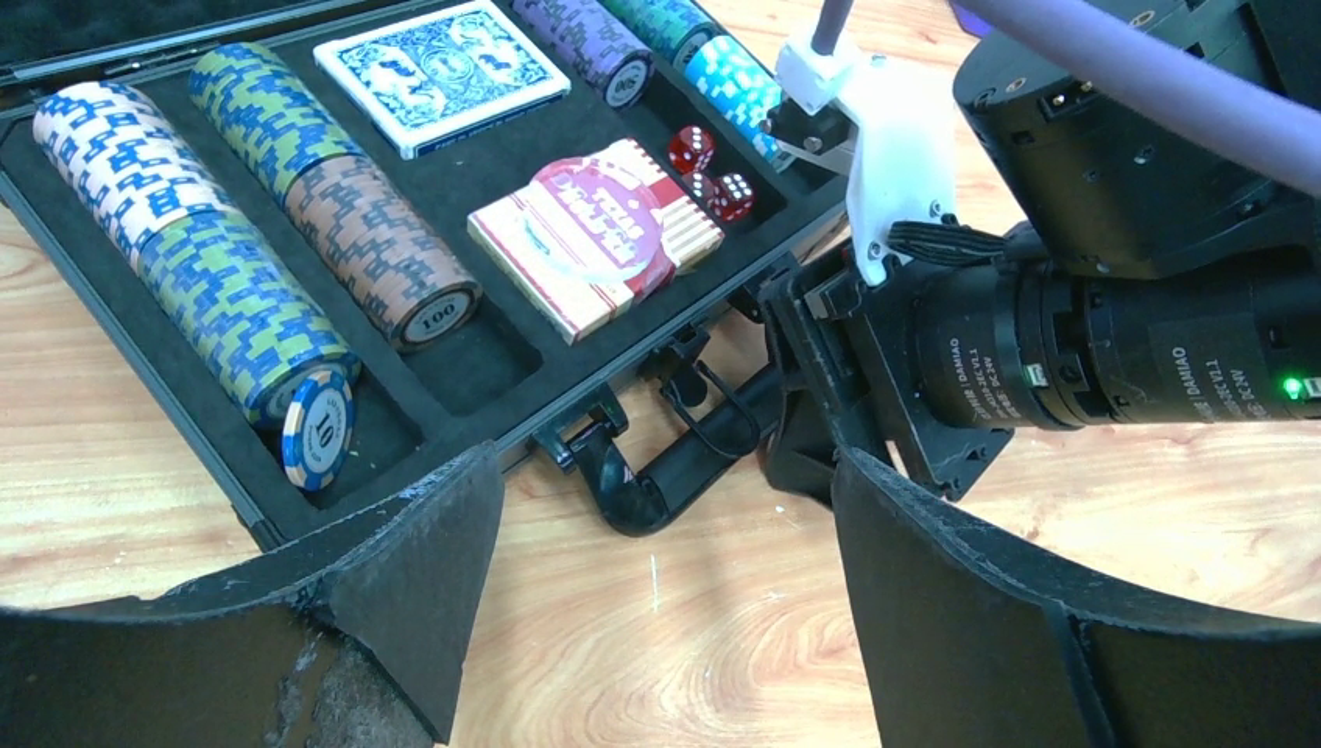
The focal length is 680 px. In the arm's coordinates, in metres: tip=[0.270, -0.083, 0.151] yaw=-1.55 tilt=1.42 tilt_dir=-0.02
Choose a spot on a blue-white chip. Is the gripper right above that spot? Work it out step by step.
Blue-white chip: at (318, 421)
Where the gripper would land: (570, 594)
Offset right in the image ≈ -0.094 m
Offset up in the image ≈ 0.038 m
Image right, in the arm's axes = (cos(yaw), sin(yaw)) = (cos(-1.55), sin(-1.55)) = (0.021, -1.000)
Image up, in the arm's axes = (-sin(yaw), cos(yaw)) = (1.000, 0.021)
Move = offset right × image right + offset up × image up = -0.094 × (0.021, -1.000) + 0.038 × (1.000, 0.021) = (0.036, 0.095) m
Goal = tip + move = (0.270, -0.083) + (0.036, 0.095) = (0.306, 0.012) m
Distance to move = √(0.036² + 0.095²) = 0.102 m
Lined up (within 0.02 m)? 0.102 ≥ 0.02, so no
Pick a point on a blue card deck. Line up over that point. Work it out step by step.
Blue card deck: at (443, 74)
Where the gripper would land: (570, 594)
Offset right in the image ≈ -0.084 m
Offset up in the image ≈ 0.206 m
Image right, in the arm's axes = (cos(yaw), sin(yaw)) = (cos(-1.55), sin(-1.55)) = (0.021, -1.000)
Image up, in the arm's axes = (-sin(yaw), cos(yaw)) = (1.000, 0.021)
Move = offset right × image right + offset up × image up = -0.084 × (0.021, -1.000) + 0.206 × (1.000, 0.021) = (0.204, 0.088) m
Goal = tip + move = (0.270, -0.083) + (0.204, 0.088) = (0.474, 0.005) m
Distance to move = √(0.204² + 0.088²) = 0.222 m
Already lined up (within 0.02 m)? 0.222 ≥ 0.02, so no
